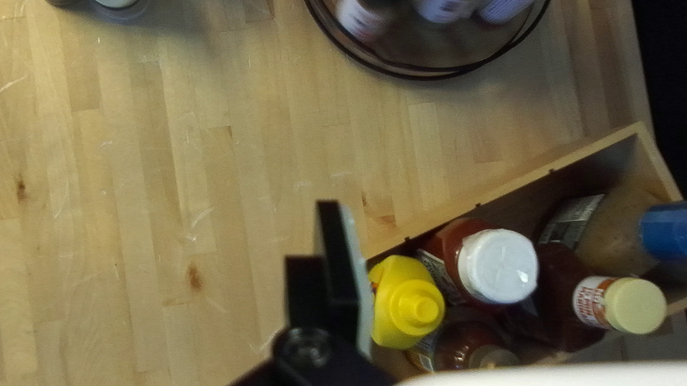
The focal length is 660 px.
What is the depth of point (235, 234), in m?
0.601
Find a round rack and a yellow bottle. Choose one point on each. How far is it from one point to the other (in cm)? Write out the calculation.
Round rack: pixel (424, 51), depth ≈ 60.1 cm
Yellow bottle: pixel (407, 304), depth ≈ 45.9 cm
Offset across the image ≈ 21.8 cm
Depth offset = 60.1 - 45.9 = 14.2 cm
Distance = √(offset across the image² + depth offset²) = √(21.8² + 14.2²) = 26.0 cm
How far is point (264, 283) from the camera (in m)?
0.601
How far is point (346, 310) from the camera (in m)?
0.121
